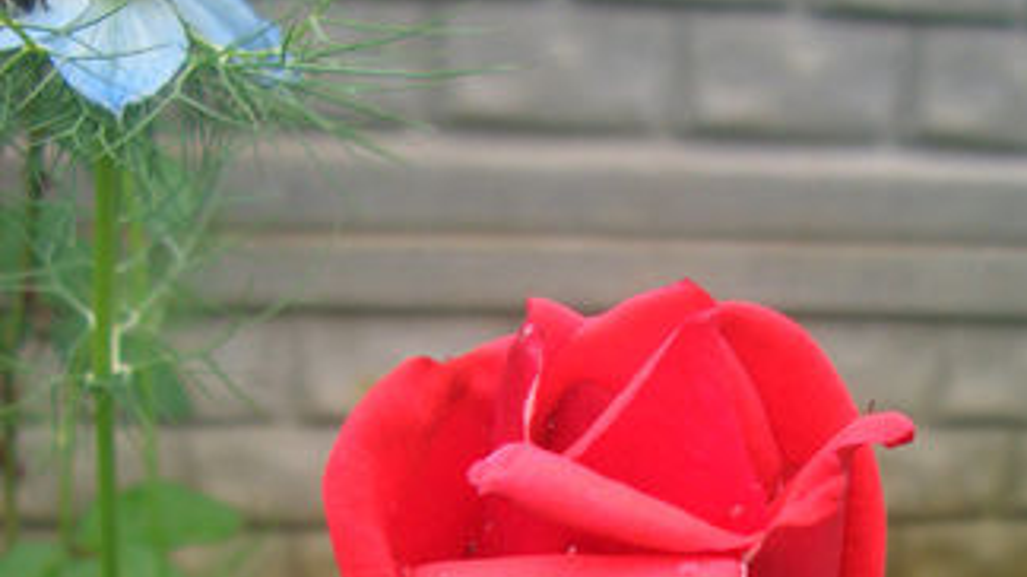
Please give distance of the red petal seen at (x=416, y=524) from the red rose seen at (x=616, y=531). Answer in mm. Format: JSON Answer: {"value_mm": 31}
Quick one: depth of the red petal seen at (x=416, y=524) in mm? Format: JSON Answer: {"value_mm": 237}
What distance separates the red rose seen at (x=616, y=531) from the camera in mm? Format: JSON Answer: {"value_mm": 214}
